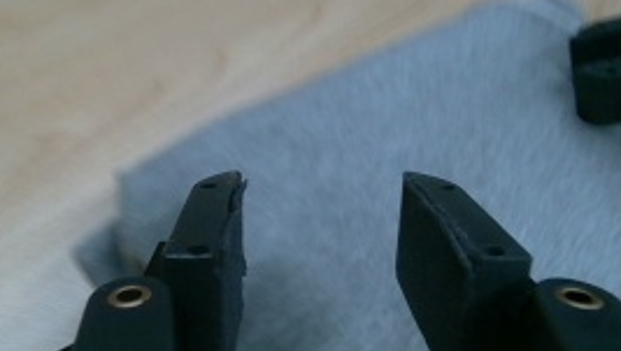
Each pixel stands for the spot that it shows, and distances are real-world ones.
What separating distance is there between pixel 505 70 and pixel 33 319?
202 millimetres

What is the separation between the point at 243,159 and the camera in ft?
0.573

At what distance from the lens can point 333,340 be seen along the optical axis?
144mm

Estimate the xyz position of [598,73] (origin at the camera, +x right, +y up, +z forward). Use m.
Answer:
(0.107, 0.038, 0.197)

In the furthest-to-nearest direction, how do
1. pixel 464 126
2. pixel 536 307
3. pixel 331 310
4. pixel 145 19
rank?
1. pixel 145 19
2. pixel 464 126
3. pixel 331 310
4. pixel 536 307

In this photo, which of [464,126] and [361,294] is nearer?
[361,294]

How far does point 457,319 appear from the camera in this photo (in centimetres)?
7.7

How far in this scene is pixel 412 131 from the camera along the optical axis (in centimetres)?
19.6

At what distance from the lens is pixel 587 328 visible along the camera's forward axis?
0.063m

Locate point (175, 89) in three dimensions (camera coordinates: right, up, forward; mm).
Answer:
(-56, 35, 205)

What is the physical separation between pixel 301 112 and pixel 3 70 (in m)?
0.117

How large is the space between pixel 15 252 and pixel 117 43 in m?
0.101

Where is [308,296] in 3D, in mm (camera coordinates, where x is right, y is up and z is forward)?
(-1, -37, 153)

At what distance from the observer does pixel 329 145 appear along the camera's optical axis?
184 millimetres

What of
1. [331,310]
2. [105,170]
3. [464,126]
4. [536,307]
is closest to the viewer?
[536,307]

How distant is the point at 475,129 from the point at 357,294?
0.087 meters

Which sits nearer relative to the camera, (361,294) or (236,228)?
(236,228)

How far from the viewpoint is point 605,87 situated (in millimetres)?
195

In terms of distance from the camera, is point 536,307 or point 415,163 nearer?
point 536,307

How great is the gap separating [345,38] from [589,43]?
10.3cm

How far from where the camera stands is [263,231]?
16.3cm

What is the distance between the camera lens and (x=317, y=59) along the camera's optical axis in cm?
23.7

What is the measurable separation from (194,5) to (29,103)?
0.091 meters
